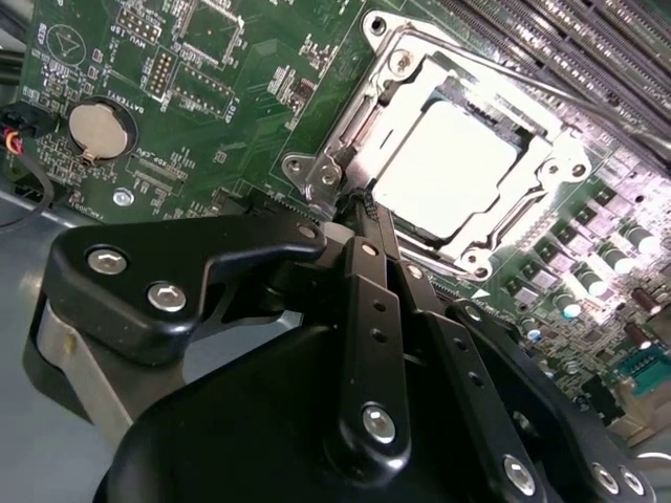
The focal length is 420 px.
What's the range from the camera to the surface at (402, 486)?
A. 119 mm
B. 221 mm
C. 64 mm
C. 64 mm

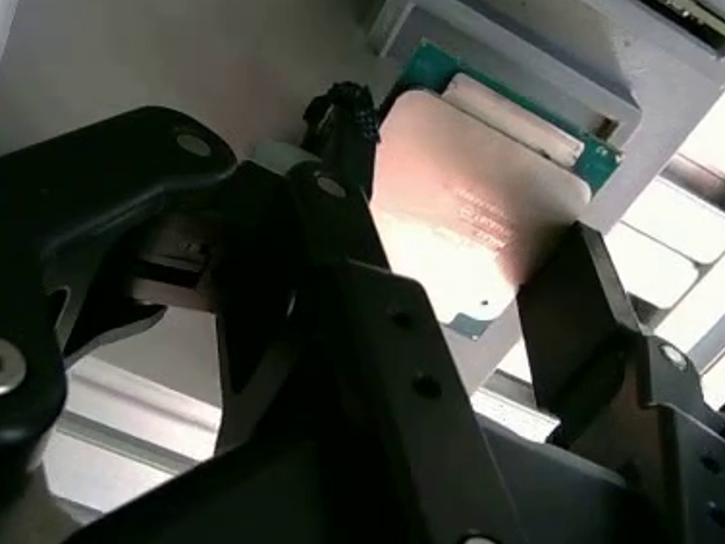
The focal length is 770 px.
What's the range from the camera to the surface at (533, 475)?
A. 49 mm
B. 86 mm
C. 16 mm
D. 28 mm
B. 86 mm

